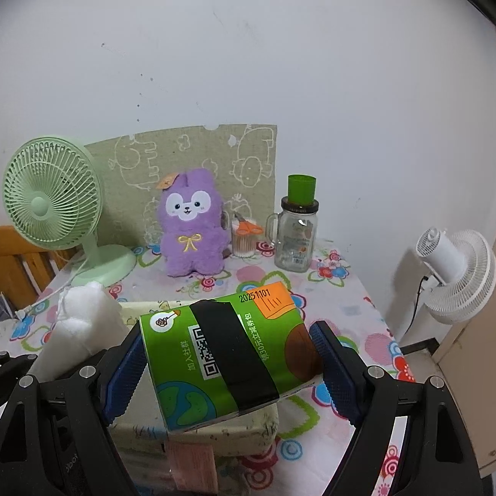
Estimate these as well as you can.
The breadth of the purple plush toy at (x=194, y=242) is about 12 cm.
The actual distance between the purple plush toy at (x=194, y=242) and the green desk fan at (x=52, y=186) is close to 28 cm.
